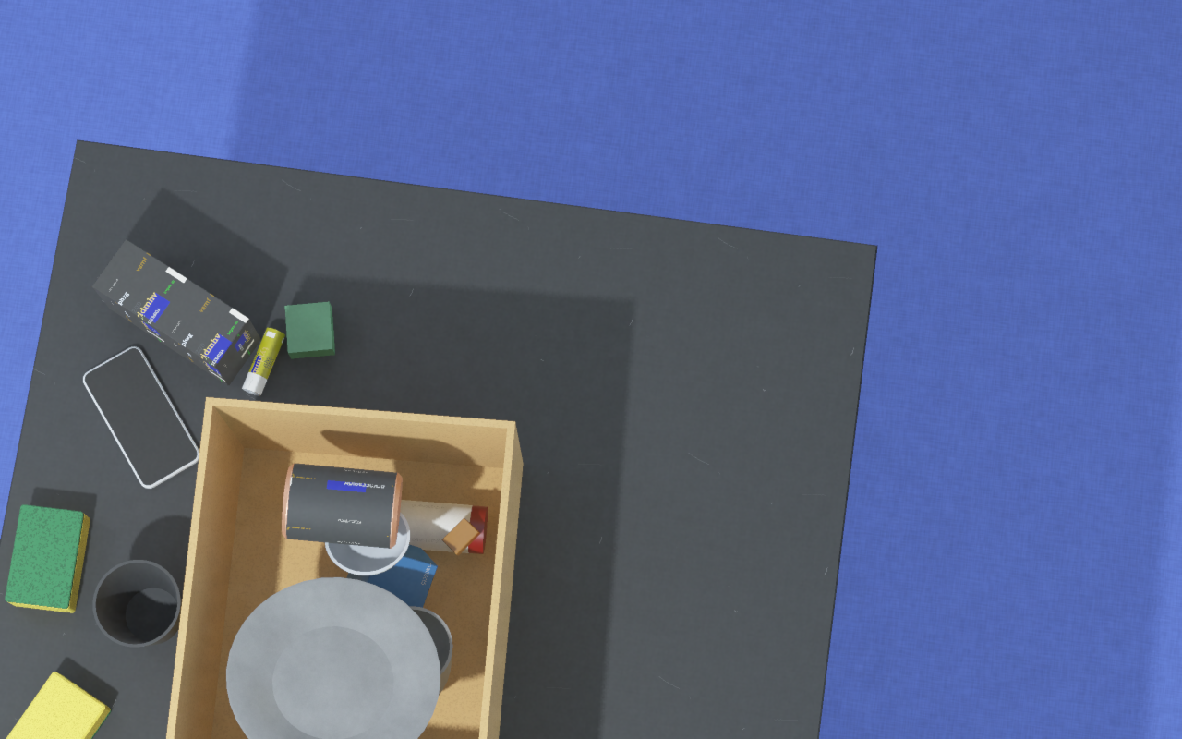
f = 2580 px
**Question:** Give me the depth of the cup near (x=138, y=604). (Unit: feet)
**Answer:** 8.8 feet

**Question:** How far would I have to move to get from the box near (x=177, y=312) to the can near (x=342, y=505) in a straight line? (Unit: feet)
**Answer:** 1.0 feet

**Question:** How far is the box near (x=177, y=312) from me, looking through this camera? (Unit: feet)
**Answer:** 8.7 feet

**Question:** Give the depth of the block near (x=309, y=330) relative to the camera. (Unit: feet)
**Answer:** 8.9 feet

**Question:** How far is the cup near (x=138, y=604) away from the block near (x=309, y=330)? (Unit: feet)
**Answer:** 1.1 feet

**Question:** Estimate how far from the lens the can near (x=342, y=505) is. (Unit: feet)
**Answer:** 8.1 feet

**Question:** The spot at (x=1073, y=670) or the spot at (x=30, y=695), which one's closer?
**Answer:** the spot at (x=30, y=695)

